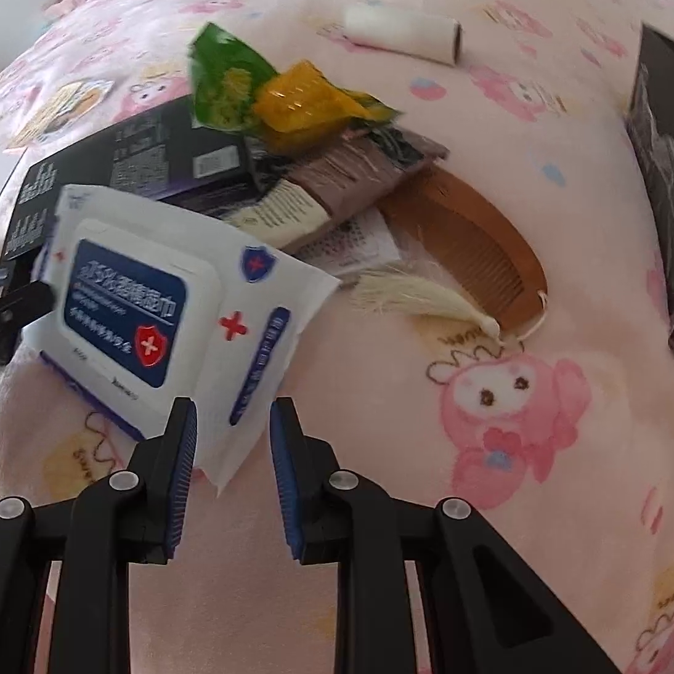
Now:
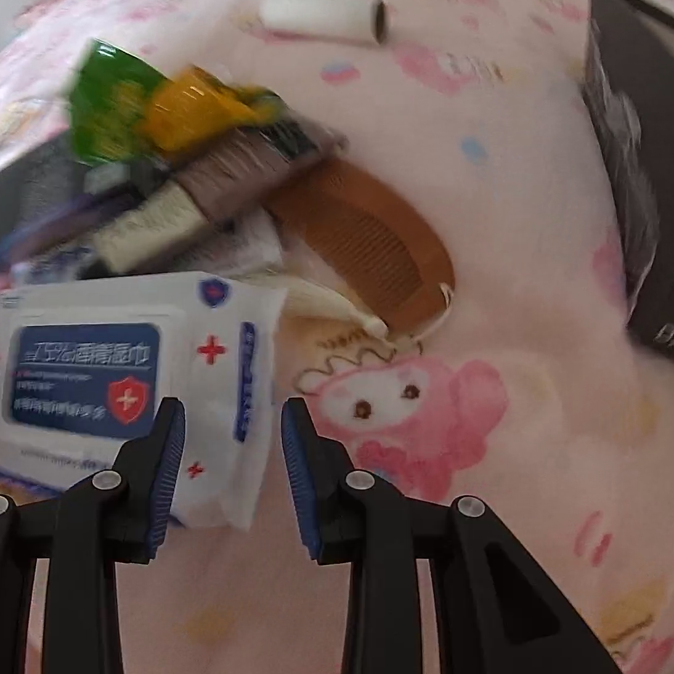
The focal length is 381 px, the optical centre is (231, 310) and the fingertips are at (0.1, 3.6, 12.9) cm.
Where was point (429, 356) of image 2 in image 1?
[529, 354]
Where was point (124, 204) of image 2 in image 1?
[236, 194]
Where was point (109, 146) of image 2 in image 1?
[223, 123]
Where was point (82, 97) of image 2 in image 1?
[200, 76]
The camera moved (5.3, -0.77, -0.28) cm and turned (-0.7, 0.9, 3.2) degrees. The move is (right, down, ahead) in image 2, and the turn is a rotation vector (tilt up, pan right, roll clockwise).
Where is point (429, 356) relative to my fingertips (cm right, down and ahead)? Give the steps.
Match in image 1: (529, 354)
Lens distortion: too large to triangulate
Estimated depth ≈ 13.1 cm
Right of the camera ≈ 7.6 cm
Down from the camera ≈ 1.8 cm
Offset = (right, down, depth) − fingertips = (7.6, 1.8, 13.1) − (0.1, 3.6, 12.9) = (7.5, -1.8, 0.2) cm
Between the fingers? no
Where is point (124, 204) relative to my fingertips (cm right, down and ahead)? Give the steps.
Match in image 1: (236, 194)
Lens distortion: small
Corrected for the turn = (236, 194) rotated by (0.7, -0.9, -3.2) degrees = (223, 189)
Shift in x = 223 − 124 = 99 px
Pixels from centre = 223 − 231 = -8 px
Depth = (focal length × move right − pixels from centre × move ahead) ÷ shift = (381 × 5.3 − (-8) × (-0.28)) ÷ 99 = (2019.3 − 2.24) ÷ 99 = 2017.06 ÷ 99 = 20.4 cm
Right of the camera ≈ -6.0 cm
Down from the camera ≈ -6.0 cm
Offset = (right, down, depth) − fingertips = (-6.0, -6.0, 20.4) − (0.1, 3.6, 12.9) = (-6.1, -9.6, 7.5) cm
Between the fingers? no
